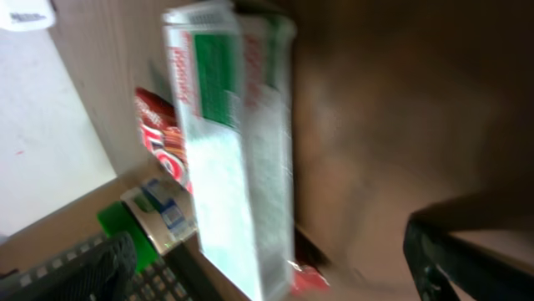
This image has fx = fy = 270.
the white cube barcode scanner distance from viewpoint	32.7 cm.
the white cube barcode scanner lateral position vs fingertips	Left: 29.1 cm.
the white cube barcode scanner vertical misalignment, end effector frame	Up: 8.3 cm.
